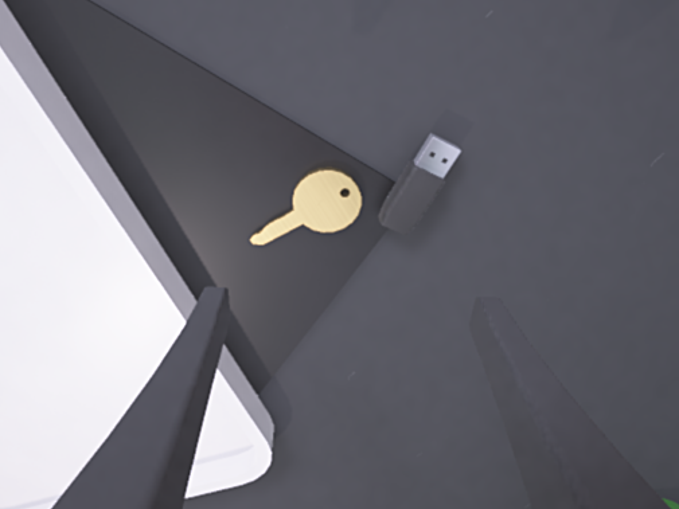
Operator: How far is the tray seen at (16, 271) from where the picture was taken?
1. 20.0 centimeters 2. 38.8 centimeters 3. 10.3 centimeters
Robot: 1. 20.0 centimeters
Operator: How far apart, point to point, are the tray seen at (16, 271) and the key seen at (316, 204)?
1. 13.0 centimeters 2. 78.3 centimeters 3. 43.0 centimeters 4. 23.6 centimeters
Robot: 1. 13.0 centimeters
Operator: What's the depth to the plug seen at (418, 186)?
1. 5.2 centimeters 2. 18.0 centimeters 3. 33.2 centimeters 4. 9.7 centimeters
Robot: 2. 18.0 centimeters
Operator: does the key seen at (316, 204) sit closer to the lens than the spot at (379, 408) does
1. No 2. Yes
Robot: 2. Yes
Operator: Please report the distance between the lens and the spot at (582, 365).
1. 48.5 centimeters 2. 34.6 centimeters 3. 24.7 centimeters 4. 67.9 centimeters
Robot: 3. 24.7 centimeters
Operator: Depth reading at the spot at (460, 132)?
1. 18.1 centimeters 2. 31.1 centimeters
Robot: 1. 18.1 centimeters
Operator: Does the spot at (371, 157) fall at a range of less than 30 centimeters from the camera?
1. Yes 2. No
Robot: 1. Yes
